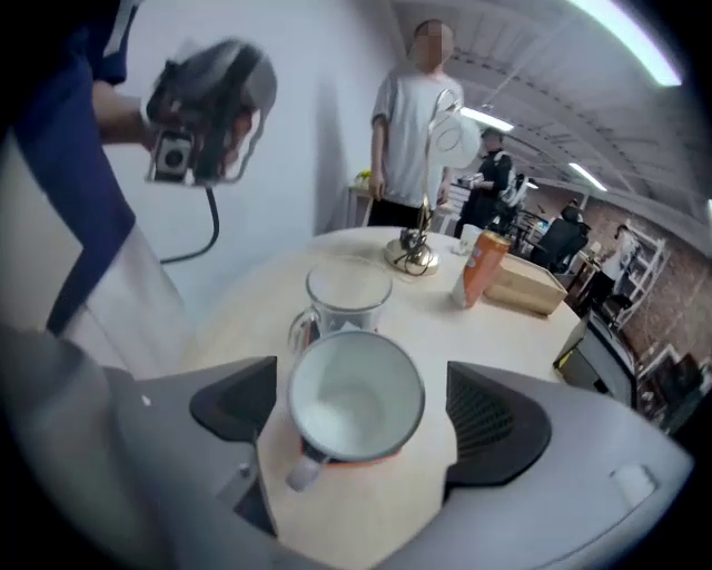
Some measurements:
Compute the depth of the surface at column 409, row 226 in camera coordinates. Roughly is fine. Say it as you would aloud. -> Ninety-one centimetres
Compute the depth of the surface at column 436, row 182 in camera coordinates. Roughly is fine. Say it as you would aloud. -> Seventy-four centimetres
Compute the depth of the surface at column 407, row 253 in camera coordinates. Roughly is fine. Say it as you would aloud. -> Forty-two centimetres
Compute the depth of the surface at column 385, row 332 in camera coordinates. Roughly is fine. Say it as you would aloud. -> Twenty-six centimetres
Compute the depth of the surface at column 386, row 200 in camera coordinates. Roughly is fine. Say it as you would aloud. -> Ninety centimetres
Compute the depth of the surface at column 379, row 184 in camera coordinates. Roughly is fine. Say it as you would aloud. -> Eighty centimetres
